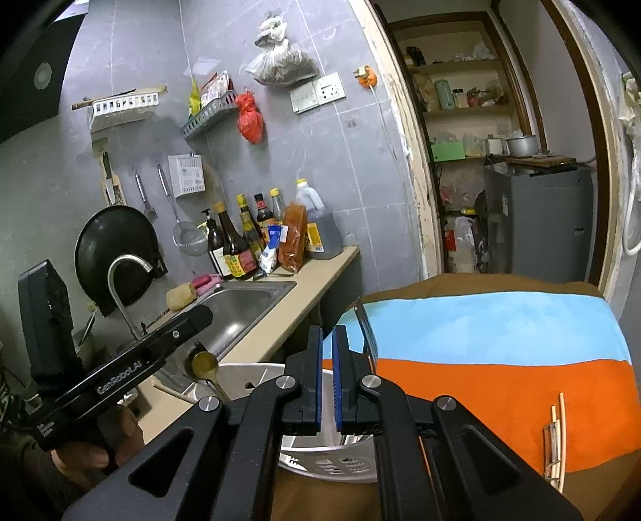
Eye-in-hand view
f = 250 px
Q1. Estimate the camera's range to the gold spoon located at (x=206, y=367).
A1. The gold spoon located at (x=206, y=367) sits 21.4 cm from the camera.

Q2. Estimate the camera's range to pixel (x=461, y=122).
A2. Pixel (x=461, y=122) sits 140.7 cm from the camera.

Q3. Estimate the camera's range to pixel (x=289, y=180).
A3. Pixel (x=289, y=180) sits 79.4 cm from the camera.

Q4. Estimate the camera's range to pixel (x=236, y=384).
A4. Pixel (x=236, y=384) sits 23.2 cm from the camera.

